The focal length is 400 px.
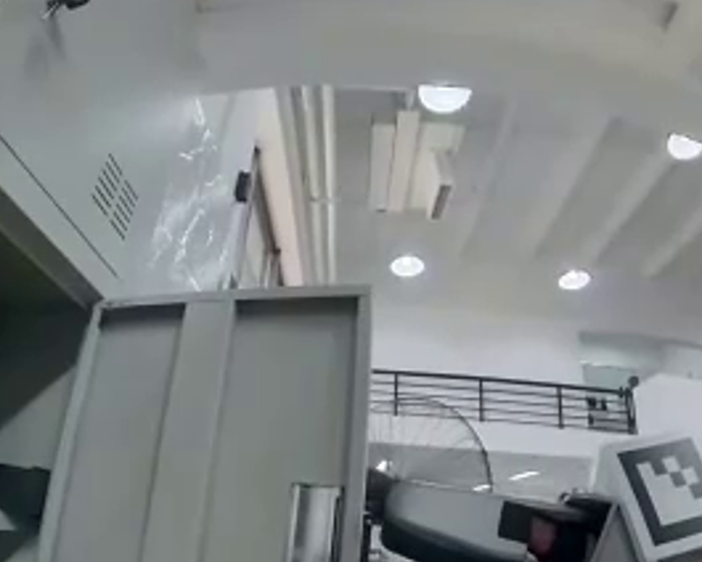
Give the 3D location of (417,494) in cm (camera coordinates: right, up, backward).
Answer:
(3.8, -10.5, -18.6)

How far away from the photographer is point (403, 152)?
199.61 inches

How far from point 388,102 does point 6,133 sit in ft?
16.348

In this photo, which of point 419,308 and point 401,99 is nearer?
point 401,99

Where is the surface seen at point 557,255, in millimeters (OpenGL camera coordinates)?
(2749, 432, -5459)

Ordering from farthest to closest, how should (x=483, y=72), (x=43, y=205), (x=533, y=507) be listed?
(x=483, y=72), (x=43, y=205), (x=533, y=507)

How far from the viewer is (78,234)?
12.30 inches

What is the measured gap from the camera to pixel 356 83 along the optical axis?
5.003ft

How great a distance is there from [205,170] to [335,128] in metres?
4.377

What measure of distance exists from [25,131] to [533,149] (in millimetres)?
5226

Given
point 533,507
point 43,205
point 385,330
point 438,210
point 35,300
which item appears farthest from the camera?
point 385,330

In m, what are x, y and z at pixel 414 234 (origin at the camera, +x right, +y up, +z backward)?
(0.844, 0.625, -5.627)

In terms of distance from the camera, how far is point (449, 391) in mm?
5729

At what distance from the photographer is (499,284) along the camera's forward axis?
5.846 m

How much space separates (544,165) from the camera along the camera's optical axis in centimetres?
478.6

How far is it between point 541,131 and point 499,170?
0.656 metres

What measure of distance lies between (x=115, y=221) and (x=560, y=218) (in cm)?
559.6

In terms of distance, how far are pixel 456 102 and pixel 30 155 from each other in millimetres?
4927

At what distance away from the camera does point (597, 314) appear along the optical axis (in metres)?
5.857

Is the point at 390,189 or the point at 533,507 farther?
the point at 390,189

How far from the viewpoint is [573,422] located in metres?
5.527

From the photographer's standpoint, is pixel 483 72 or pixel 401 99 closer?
pixel 483 72

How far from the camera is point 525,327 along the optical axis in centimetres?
621.9
